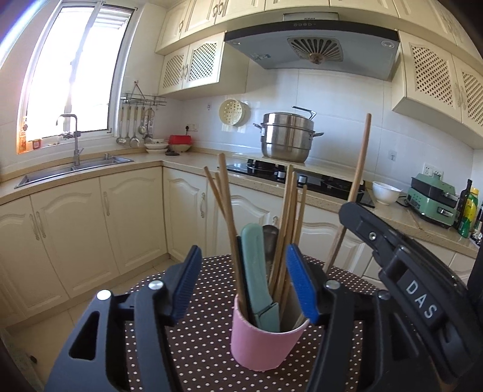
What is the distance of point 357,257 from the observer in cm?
60.5

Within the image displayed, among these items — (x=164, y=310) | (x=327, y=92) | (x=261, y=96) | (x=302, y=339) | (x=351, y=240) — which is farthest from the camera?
(x=261, y=96)

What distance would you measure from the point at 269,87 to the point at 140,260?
160.9 centimetres

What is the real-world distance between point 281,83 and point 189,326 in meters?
1.46

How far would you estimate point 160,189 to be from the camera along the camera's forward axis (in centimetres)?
117.5

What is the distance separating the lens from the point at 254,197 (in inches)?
31.88

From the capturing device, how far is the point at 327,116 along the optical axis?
1067mm

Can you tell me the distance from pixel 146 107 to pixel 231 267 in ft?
5.49

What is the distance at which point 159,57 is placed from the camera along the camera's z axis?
1.26 metres

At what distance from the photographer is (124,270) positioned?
1.03 m

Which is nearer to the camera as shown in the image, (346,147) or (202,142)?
(346,147)

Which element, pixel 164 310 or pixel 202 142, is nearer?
pixel 164 310

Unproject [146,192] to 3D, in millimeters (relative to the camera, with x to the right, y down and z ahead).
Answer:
(-617, -61, 1081)

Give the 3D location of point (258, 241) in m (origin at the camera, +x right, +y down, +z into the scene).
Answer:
(0.014, 0.035, 0.160)

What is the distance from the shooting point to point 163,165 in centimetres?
112.1

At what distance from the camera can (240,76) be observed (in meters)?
1.22

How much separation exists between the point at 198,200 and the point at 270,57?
105.2 centimetres
